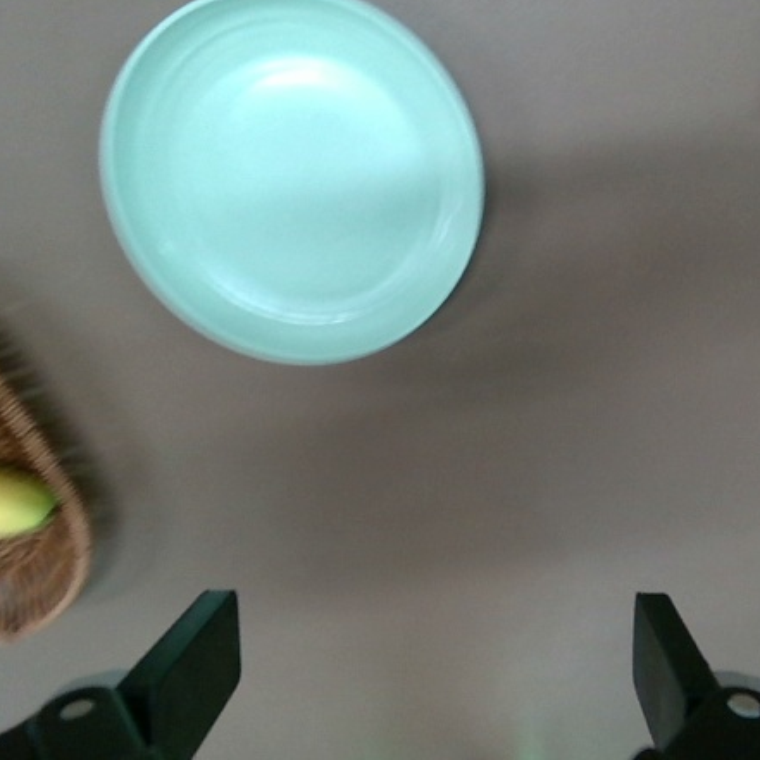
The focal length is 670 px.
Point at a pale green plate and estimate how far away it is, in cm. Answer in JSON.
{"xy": [293, 169], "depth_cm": 36.8}
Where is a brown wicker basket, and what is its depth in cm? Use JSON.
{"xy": [11, 571], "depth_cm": 46.8}
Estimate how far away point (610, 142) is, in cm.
37.2
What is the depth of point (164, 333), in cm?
41.0
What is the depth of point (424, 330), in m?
0.41
